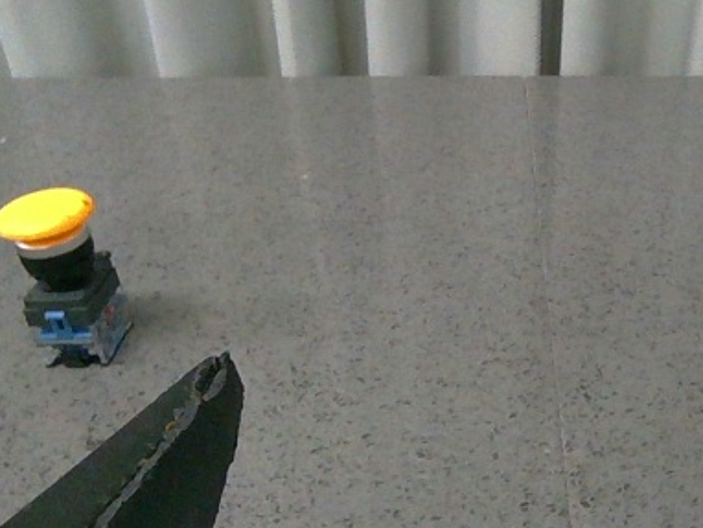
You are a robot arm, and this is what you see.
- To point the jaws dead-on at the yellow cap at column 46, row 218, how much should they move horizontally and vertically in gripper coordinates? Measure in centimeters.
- You'd move 18.0 centimeters left and 8.7 centimeters down.
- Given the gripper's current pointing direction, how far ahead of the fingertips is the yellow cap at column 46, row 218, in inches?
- 7.3 inches along the approach axis.
